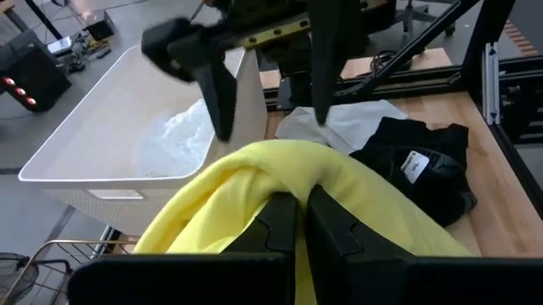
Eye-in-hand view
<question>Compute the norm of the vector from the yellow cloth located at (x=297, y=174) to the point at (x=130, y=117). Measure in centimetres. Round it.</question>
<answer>Approximately 59 centimetres.</answer>
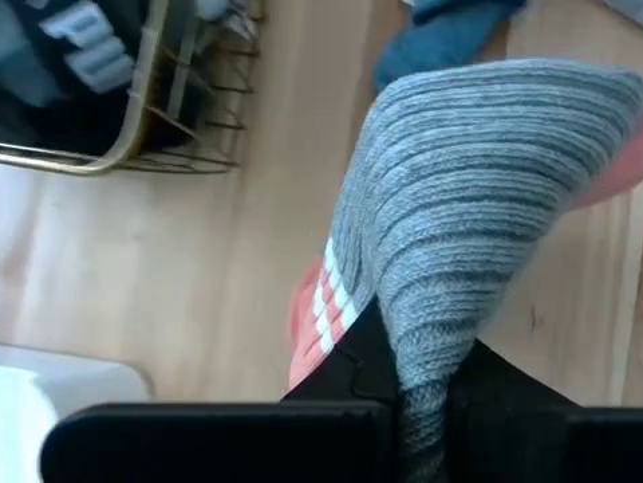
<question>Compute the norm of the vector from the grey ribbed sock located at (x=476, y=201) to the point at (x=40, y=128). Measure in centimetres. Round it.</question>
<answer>Approximately 24 centimetres.</answer>
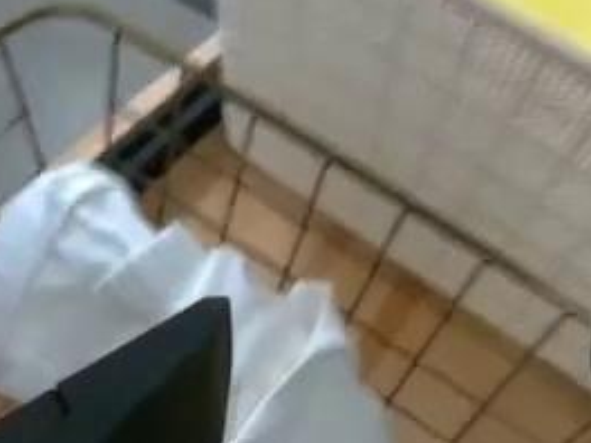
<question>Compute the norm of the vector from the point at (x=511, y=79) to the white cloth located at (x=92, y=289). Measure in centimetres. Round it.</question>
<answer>Approximately 15 centimetres.</answer>
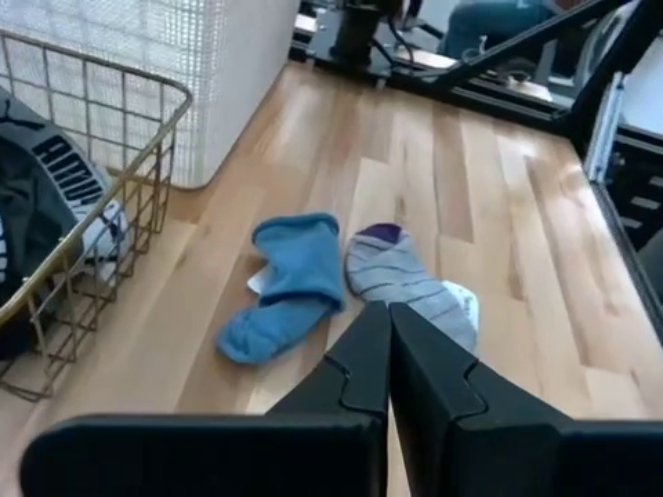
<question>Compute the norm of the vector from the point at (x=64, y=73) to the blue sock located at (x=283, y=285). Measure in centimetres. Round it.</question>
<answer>Approximately 23 centimetres.</answer>
